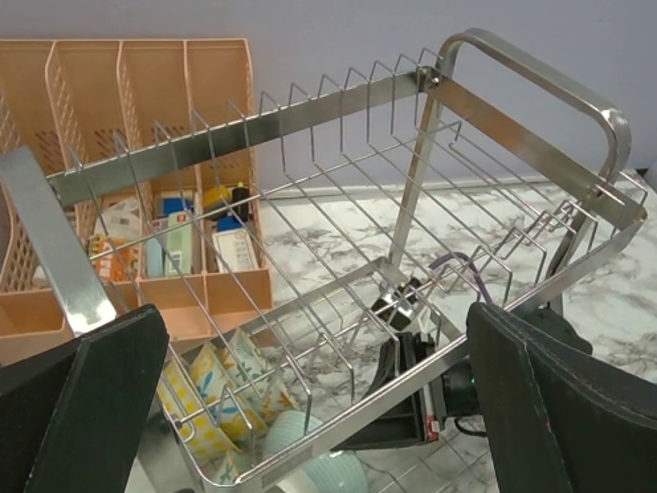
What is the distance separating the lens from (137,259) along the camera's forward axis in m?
0.731

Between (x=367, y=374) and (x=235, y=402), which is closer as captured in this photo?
(x=235, y=402)

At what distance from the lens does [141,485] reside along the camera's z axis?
0.566 m

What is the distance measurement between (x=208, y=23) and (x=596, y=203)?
0.545m

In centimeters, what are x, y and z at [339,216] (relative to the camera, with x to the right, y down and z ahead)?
(2.0, -5.1, 88.7)

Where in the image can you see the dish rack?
(535, 97)

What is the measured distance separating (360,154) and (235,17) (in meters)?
0.331

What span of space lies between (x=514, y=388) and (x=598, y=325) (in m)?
0.760

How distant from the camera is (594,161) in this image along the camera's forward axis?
103.2cm

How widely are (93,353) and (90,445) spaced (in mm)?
19

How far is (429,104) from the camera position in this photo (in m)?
0.535

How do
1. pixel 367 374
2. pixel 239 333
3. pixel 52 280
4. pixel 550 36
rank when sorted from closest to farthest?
pixel 52 280, pixel 239 333, pixel 367 374, pixel 550 36

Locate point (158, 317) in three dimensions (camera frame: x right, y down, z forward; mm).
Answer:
(-48, 20, 147)

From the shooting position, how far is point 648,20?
0.820 m

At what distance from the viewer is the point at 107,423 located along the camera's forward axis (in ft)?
0.374

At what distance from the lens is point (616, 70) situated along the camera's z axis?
0.881m

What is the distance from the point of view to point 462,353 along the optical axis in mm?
299

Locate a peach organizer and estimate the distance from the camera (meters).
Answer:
[78,97], 0.724 meters

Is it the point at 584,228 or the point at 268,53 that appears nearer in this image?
the point at 584,228
